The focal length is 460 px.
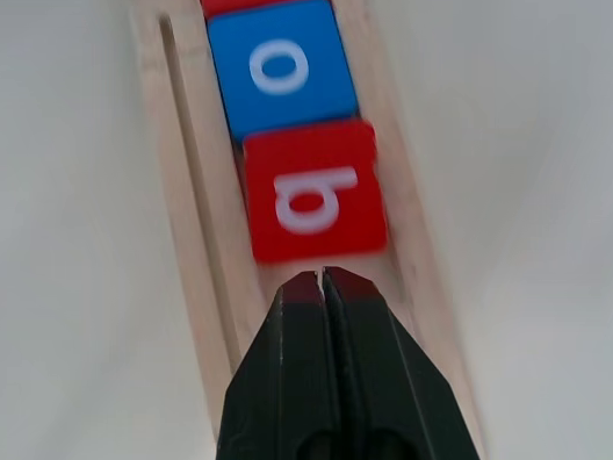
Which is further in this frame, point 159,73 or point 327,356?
point 159,73

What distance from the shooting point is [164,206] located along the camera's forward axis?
123mm

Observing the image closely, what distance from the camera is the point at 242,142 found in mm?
111

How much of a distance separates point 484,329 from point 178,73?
0.102m

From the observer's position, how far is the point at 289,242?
0.105 metres

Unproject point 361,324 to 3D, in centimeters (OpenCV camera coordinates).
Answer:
(0.8, 1.4, 7.0)

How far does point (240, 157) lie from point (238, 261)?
0.085 feet

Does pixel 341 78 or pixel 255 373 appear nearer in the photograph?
pixel 255 373

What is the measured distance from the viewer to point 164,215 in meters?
0.122

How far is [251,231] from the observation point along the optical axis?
0.349ft

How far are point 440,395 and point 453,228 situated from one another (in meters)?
0.067

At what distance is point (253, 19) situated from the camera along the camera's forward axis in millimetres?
114

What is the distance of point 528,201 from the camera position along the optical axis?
122 millimetres

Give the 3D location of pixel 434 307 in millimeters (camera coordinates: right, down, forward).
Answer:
(30, 18, 108)

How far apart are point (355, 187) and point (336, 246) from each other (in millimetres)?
14

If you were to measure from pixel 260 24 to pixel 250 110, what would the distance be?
0.022m

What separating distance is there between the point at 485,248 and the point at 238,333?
0.221 ft

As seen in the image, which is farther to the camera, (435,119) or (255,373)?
(435,119)

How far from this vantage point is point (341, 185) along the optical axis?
4.17 inches

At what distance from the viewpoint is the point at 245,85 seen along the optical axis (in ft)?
0.367

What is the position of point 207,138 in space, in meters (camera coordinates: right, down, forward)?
(-0.025, -0.023, 0.114)
